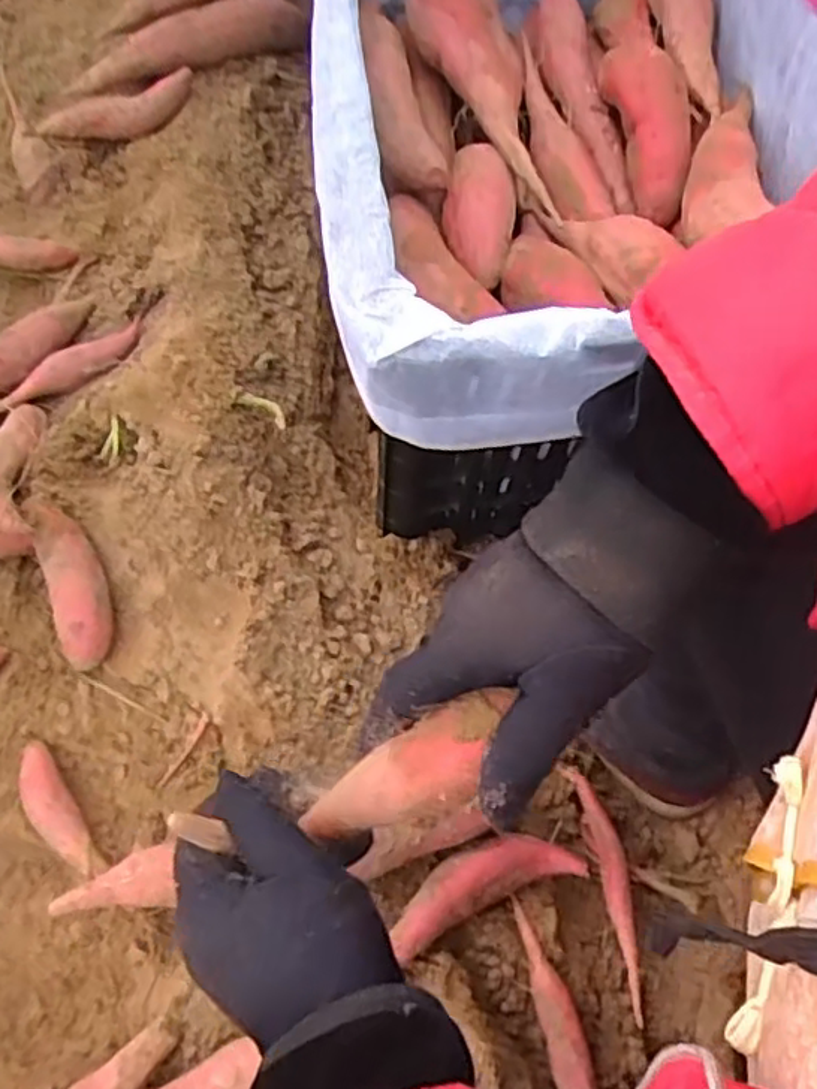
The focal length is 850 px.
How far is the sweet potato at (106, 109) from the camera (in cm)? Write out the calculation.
Opposite edges: (38, 134), (192, 87)
Actual size ≈ 15.1 cm
Apparent size = √((192 - 38)² + (134 - 87)²) = 161 px
Depth = focal length × actual size / apparent size = 850 × 15.1 / 161 = 79.7 cm
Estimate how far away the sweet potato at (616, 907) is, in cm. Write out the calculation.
Opposite edges: (564, 764), (643, 1028)
Actual size ≈ 19.5 cm
Apparent size = √((643 - 564)² + (1028 - 764)²) = 276 px
Depth = focal length × actual size / apparent size = 850 × 19.5 / 276 = 60.1 cm
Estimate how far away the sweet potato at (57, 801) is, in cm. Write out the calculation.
Opposite edges: (24, 748), (89, 877)
Actual size ≈ 9.9 cm
Apparent size = √((89 - 24)² + (877 - 748)²) = 144 px
Depth = focal length × actual size / apparent size = 850 × 9.9 / 144 = 58.4 cm
